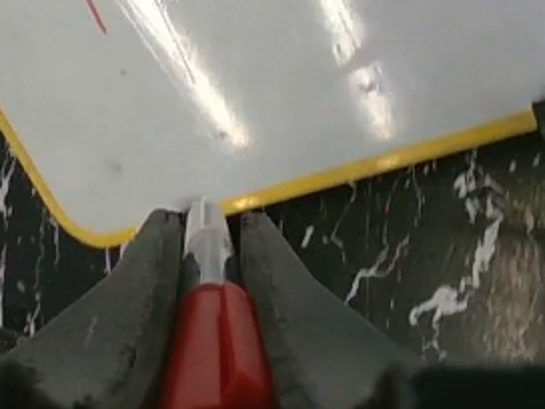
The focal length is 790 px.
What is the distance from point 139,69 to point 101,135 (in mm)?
41

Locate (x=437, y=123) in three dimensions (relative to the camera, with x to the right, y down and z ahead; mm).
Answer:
(53, -26, 254)

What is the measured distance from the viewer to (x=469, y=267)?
11.03 inches

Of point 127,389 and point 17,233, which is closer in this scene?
point 127,389

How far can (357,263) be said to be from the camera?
1.012 feet

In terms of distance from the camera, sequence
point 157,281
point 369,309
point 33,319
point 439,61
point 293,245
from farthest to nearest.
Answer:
point 33,319
point 293,245
point 369,309
point 439,61
point 157,281

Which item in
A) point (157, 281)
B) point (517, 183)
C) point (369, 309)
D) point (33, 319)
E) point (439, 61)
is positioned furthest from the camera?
point (33, 319)

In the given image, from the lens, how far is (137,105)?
0.308m

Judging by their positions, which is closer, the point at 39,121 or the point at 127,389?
the point at 127,389

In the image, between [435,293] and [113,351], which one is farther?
[435,293]

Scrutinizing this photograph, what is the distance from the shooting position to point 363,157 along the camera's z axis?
0.273 m

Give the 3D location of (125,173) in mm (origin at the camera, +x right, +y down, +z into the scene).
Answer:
(-63, -13, 331)

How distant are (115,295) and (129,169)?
0.231 m

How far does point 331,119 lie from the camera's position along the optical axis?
0.271 m

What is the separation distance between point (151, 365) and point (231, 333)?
13 millimetres

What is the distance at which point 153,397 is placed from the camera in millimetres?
81

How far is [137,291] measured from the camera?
0.342 feet

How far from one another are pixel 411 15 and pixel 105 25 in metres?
0.121

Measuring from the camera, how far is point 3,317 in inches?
18.03

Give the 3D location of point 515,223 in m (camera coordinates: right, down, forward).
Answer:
(0.081, 0.006, 0.270)

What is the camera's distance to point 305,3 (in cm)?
25.2

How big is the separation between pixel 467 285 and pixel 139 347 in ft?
0.691

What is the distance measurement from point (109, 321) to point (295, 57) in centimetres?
18.4
